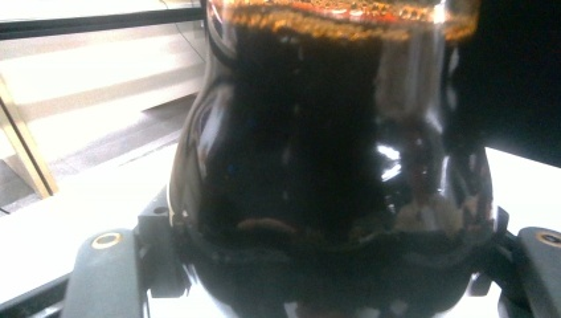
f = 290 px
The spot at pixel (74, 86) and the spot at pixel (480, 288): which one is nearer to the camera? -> spot at pixel (480, 288)
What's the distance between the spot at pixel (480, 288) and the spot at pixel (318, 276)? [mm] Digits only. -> 40
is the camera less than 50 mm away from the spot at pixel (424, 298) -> no
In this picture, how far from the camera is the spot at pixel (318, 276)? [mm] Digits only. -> 64
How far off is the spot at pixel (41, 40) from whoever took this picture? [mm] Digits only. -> 1002
